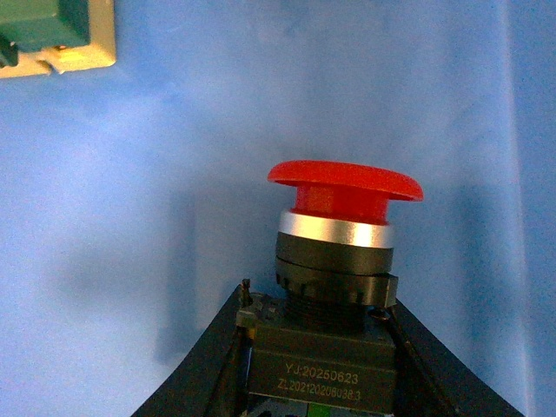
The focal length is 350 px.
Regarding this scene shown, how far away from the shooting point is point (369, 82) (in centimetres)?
11.7

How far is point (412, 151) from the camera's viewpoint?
0.11m

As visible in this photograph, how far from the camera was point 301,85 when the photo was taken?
118 millimetres

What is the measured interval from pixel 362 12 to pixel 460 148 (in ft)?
0.19

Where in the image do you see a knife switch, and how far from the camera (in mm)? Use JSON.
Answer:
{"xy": [52, 36], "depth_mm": 95}

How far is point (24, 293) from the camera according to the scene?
0.394 ft

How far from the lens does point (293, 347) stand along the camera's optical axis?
75 mm

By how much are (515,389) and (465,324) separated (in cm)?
2.5

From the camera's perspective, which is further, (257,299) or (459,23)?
(459,23)

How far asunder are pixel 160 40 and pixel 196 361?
10.9 centimetres

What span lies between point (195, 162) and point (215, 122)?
1.5cm

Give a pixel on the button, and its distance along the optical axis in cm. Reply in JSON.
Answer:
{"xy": [335, 251], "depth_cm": 7.8}

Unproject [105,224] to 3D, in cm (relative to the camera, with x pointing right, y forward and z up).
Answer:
(-6.0, 12.0, -0.4)

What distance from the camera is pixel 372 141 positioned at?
116mm

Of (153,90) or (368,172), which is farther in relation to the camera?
(153,90)

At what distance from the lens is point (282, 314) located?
0.08m

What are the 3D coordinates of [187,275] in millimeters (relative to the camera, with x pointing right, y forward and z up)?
(-30, 116, -21)

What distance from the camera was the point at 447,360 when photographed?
71mm
